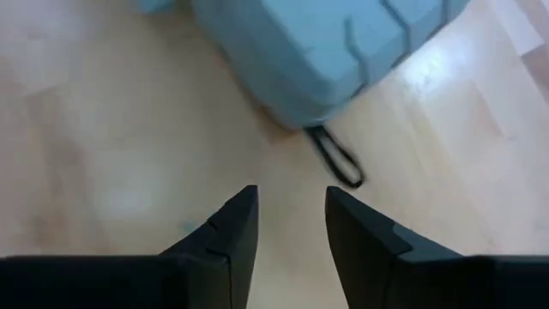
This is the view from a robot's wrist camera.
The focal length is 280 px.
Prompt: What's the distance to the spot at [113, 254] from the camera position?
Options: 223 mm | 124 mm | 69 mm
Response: 124 mm

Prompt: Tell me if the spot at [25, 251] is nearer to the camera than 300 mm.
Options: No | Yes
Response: Yes

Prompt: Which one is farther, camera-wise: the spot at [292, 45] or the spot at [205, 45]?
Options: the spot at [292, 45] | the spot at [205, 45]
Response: the spot at [205, 45]

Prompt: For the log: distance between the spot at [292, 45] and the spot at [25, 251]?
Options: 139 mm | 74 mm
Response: 139 mm

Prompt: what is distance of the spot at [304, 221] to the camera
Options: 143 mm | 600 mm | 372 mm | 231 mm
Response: 143 mm

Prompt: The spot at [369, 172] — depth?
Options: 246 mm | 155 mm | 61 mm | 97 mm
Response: 155 mm

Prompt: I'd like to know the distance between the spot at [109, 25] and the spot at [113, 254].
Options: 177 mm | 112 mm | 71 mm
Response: 112 mm

